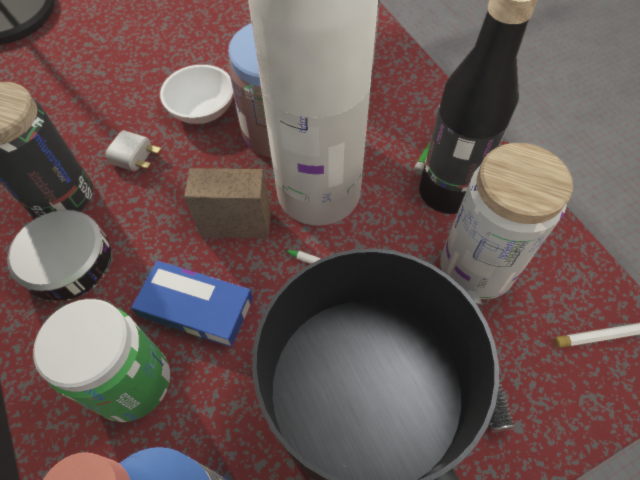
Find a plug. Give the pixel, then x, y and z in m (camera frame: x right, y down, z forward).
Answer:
(130,151), at (-0.200, -0.094, 0.545)

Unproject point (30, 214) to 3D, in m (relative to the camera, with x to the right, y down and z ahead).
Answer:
(-0.293, -0.026, 0.521)

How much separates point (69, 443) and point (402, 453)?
0.271 meters

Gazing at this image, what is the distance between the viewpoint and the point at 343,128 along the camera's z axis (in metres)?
0.407

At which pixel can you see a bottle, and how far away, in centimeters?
(475,106), 40.3 centimeters

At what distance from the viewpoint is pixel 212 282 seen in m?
0.469

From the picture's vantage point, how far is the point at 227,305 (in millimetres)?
458

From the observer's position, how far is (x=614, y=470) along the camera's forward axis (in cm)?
115.5

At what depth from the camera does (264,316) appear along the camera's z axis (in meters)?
0.373

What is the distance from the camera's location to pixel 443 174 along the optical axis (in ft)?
1.575

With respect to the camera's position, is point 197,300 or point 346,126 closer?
point 346,126

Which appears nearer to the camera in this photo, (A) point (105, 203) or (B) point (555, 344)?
(B) point (555, 344)

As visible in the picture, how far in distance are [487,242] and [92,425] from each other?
354mm

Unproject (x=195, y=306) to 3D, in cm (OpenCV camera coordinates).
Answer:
(-11.1, 5.9, 45.8)

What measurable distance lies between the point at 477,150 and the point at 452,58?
1.535 meters

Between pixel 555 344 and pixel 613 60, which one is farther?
pixel 613 60

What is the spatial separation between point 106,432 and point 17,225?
9.53 inches

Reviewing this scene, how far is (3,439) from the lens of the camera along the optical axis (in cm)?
105.6

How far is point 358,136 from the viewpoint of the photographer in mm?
433
